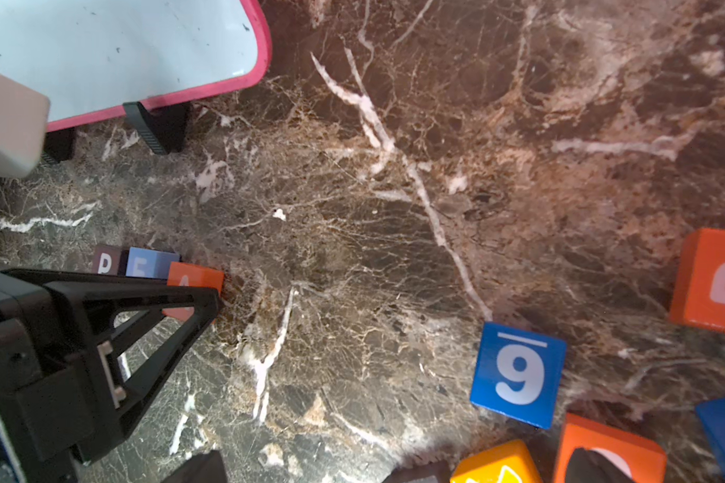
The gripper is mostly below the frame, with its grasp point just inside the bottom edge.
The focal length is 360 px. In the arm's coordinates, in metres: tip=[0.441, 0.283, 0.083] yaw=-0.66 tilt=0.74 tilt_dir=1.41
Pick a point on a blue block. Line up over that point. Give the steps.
Blue block: pixel (518, 369)
Going straight down, the gripper lands at: (450, 421)
Error right in the picture ≈ 0.030 m
Error up in the picture ≈ 0.023 m
Picture right, in the arm's axes = (cos(yaw), sin(yaw)) = (cos(-0.66), sin(-0.66)) = (0.790, -0.613)
Picture up, in the arm's axes = (-sin(yaw), cos(yaw)) = (0.613, 0.790)
Move = error right · picture right + error up · picture up = 0.030 · (0.790, -0.613) + 0.023 · (0.613, 0.790) = (0.038, 0.000) m
Target = tip + move = (0.441, 0.283) + (0.038, 0.000) = (0.479, 0.283) m
Length of the move = √(0.038² + 0.000²) = 0.038 m
Lined up before the move (within 0.02 m)? 0.038 ≥ 0.02, so no
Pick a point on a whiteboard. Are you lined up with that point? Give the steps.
Whiteboard: pixel (107, 27)
Going straight down, the gripper lands at: (450, 421)
Error right in the picture ≈ -0.165 m
Error up in the picture ≈ 0.186 m
Picture right, in the arm's axes = (cos(yaw), sin(yaw)) = (cos(-0.66), sin(-0.66)) = (0.790, -0.613)
Picture up, in the arm's axes = (-sin(yaw), cos(yaw)) = (0.613, 0.790)
Move = error right · picture right + error up · picture up = -0.165 · (0.790, -0.613) + 0.186 · (0.613, 0.790) = (-0.016, 0.248) m
Target = tip + move = (0.441, 0.283) + (-0.016, 0.248) = (0.425, 0.531) m
Length of the move = √((-0.016)² + 0.248²) = 0.249 m
Lined up (within 0.02 m)? 0.249 ≥ 0.02, so no
